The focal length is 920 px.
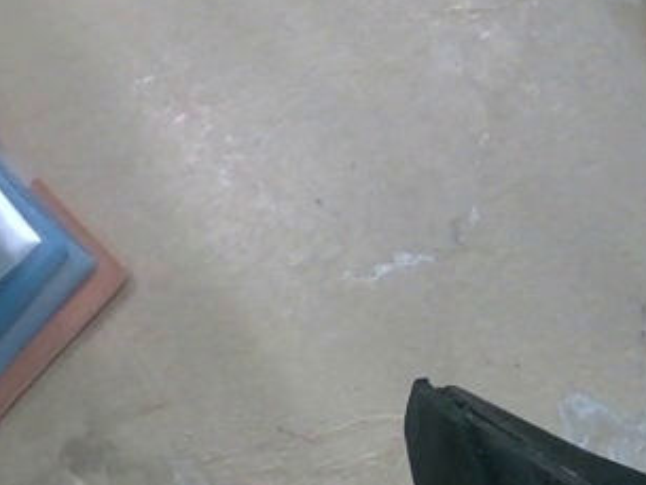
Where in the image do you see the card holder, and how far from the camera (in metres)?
(68,301), 0.335 metres

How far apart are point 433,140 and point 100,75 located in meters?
0.135

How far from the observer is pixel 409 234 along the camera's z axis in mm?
324

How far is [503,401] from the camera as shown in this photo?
304 millimetres

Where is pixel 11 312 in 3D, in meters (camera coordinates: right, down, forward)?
(-0.114, 0.026, 0.325)

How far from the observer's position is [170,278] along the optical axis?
1.095 feet

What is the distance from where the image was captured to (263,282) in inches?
12.89

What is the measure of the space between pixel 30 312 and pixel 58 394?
3.2 centimetres

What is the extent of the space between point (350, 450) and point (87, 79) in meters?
0.179

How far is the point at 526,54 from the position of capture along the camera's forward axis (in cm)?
33.4

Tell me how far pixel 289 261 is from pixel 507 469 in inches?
8.54

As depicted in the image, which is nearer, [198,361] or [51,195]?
[198,361]

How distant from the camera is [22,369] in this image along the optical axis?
33.2cm

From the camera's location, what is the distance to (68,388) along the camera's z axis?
0.329m

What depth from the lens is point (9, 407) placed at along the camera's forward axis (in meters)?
0.331

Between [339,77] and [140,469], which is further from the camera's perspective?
[339,77]

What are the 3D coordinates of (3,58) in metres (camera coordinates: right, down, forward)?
(-0.136, -0.079, 0.375)

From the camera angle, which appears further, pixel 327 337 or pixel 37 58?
pixel 37 58
